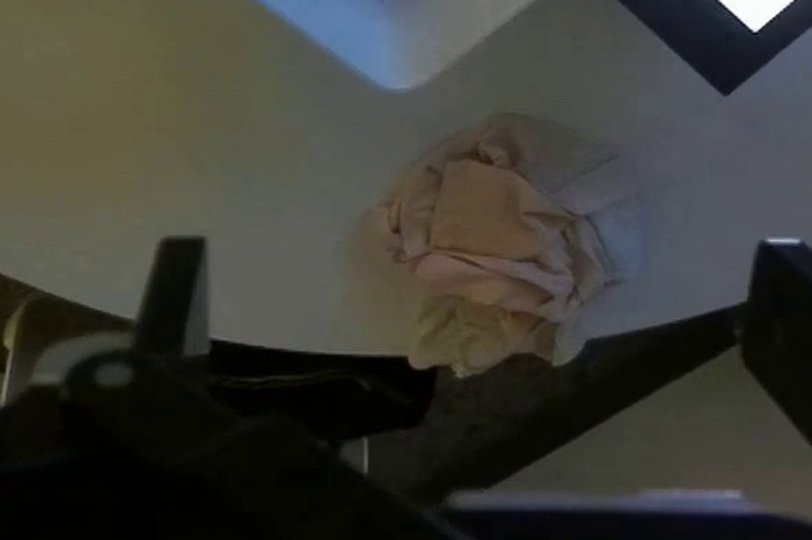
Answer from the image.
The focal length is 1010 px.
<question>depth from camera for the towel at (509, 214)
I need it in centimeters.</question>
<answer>85.5 centimeters</answer>
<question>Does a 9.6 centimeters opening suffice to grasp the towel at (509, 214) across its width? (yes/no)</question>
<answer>no</answer>
